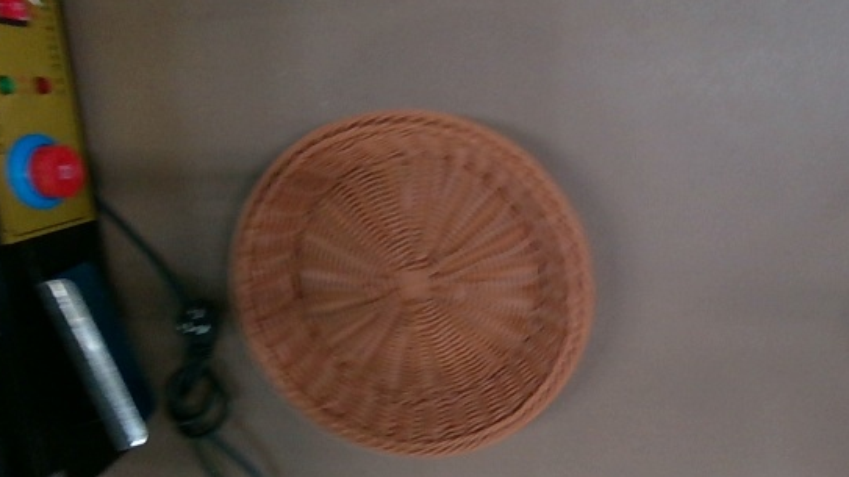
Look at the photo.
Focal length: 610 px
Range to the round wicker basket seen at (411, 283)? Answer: 530 millimeters
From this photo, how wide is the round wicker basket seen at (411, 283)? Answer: 292 millimeters
